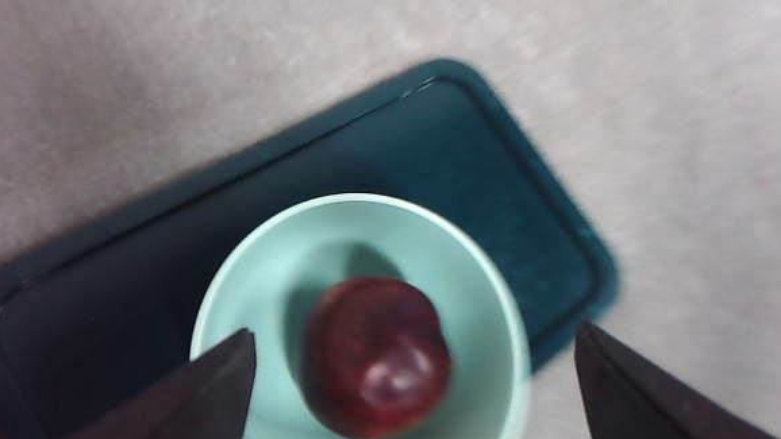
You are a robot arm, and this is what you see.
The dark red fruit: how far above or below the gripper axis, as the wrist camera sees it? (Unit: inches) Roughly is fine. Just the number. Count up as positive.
-2
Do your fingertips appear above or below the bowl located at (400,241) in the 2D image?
Below.
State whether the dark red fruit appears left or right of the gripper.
left
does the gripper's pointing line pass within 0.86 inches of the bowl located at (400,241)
No.
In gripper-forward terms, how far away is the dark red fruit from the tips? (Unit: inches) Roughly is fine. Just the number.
3
